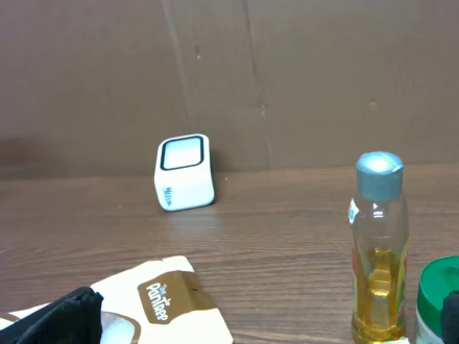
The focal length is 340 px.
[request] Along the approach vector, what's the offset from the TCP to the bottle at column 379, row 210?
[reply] Roughly 0.13 m.
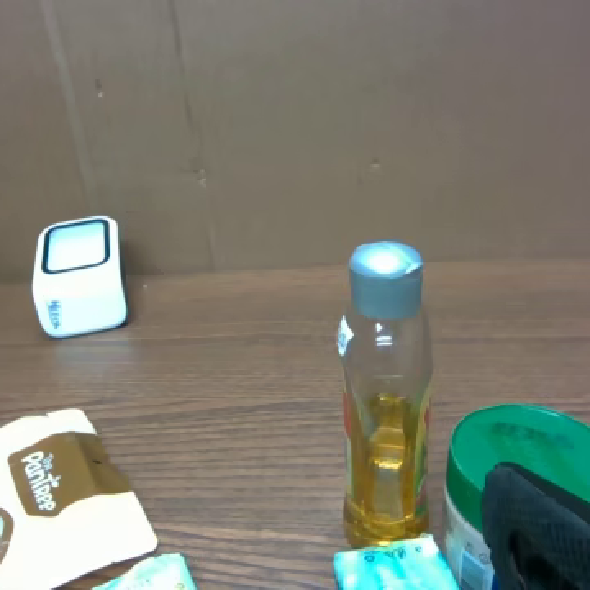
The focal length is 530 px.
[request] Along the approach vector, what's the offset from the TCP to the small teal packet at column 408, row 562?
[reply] Roughly 0.10 m.
